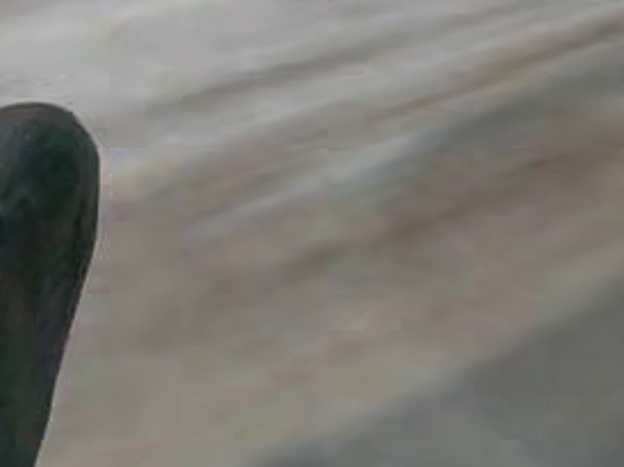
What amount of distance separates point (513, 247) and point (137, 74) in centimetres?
13.4

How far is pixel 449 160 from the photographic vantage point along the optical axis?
0.821 feet

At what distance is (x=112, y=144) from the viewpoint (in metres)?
0.261

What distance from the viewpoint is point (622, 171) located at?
24.3 cm

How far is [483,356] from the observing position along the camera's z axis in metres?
0.198

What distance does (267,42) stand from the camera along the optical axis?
303mm

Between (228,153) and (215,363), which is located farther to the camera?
(228,153)

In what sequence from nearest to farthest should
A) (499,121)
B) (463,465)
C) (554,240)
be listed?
(463,465) → (554,240) → (499,121)

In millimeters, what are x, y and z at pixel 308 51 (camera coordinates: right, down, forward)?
(-1, -59, 298)

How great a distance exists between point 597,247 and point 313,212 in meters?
0.070

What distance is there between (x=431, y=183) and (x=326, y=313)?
2.09 inches

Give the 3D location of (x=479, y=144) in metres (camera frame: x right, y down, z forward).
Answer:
(0.047, -0.025, 0.255)

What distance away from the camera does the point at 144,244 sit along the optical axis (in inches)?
8.99

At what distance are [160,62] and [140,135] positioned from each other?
0.042 m

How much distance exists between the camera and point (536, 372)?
195 mm

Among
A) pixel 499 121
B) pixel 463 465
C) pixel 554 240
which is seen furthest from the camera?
pixel 499 121

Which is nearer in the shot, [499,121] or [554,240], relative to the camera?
[554,240]

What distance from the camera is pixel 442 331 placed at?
204mm

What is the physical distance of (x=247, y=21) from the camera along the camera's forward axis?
31.4 cm

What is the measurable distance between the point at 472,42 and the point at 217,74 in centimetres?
8.4

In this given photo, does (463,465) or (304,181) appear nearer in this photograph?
(463,465)

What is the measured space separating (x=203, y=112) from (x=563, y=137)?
4.08 inches

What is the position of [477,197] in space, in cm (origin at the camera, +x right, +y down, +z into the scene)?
(4.3, -1.0, 23.8)
